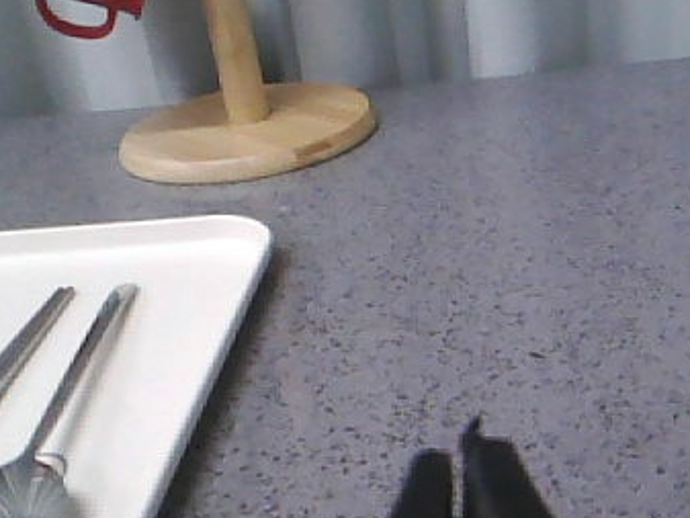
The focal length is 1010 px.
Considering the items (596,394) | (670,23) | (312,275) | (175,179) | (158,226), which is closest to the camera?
(596,394)

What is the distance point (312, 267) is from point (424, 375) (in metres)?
0.11

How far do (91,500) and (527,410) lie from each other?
136mm

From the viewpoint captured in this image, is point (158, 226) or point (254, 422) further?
point (158, 226)

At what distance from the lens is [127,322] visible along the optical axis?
0.41m

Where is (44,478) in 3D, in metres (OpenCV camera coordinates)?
(-0.087, 0.064, 0.309)

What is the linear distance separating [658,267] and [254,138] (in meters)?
0.26

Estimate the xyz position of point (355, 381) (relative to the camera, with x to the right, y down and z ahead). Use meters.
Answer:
(0.004, 0.043, 0.352)

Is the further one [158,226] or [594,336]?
[158,226]

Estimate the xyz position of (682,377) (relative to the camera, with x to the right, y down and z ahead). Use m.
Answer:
(0.111, 0.039, 0.324)

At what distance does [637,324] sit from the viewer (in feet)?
1.17

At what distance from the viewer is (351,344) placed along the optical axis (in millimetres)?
374

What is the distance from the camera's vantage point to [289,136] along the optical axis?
0.56 metres

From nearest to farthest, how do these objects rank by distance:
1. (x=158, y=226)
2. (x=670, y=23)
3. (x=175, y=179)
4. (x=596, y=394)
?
(x=596, y=394) < (x=158, y=226) < (x=175, y=179) < (x=670, y=23)

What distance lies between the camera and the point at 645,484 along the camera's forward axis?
280mm

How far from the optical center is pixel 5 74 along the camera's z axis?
2.344 feet

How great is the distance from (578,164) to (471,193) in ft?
0.20

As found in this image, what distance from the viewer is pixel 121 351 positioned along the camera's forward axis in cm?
39.4

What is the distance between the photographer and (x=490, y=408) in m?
0.32

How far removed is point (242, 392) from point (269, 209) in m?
0.16

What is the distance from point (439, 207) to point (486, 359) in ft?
0.46

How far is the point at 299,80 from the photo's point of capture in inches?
27.27

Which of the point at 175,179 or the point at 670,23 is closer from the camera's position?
the point at 175,179
